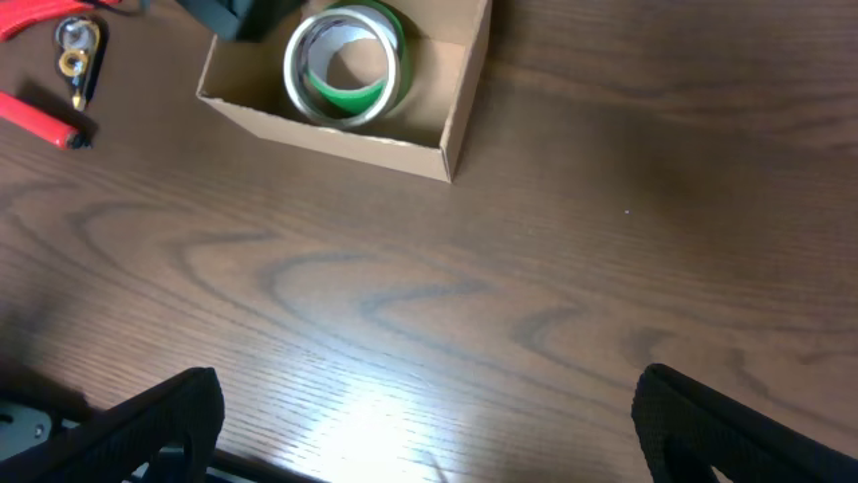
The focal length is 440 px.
What is the current distance between the fingertips and the box @ (445, 26)?
(A) 28 inches
(B) 53 inches
(C) 102 inches
(D) 14 inches
=> (D)
Suppose you drive the end effector forward by 5.2 inches. Would you still come up short of the green tape roll @ (353, 99)?
(A) No
(B) Yes
=> (B)
Does the green tape roll @ (353, 99) lie left or right of the jaws?
(A) left
(B) right
=> (A)
